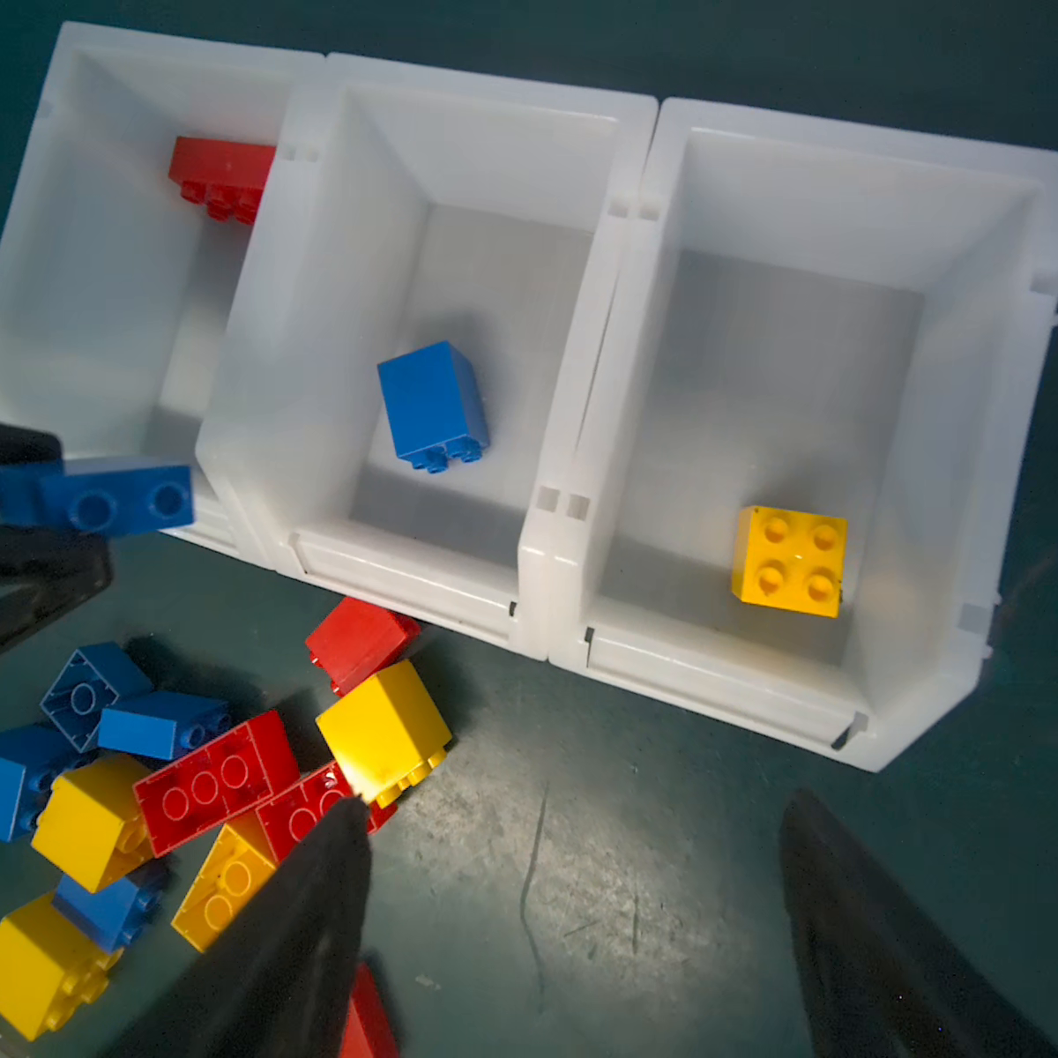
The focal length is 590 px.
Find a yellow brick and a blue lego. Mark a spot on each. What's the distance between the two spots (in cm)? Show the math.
Yellow brick: pixel (383, 725), depth: about 23.7 cm
Blue lego: pixel (7, 769), depth: about 26.7 cm
Gap in the image plane: about 18.1 cm
Depth gap = 26.7 - 23.7 = 3.0 cm
Straight-line distance = sqrt(gap in the image plane^2 + depth gap^2) = sqrt(18.1^2 + 3.0^2) = 18.3 cm
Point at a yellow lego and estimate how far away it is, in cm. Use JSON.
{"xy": [789, 548], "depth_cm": 20.6}
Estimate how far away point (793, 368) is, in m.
0.25
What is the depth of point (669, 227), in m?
0.20
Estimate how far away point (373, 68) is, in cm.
20.8
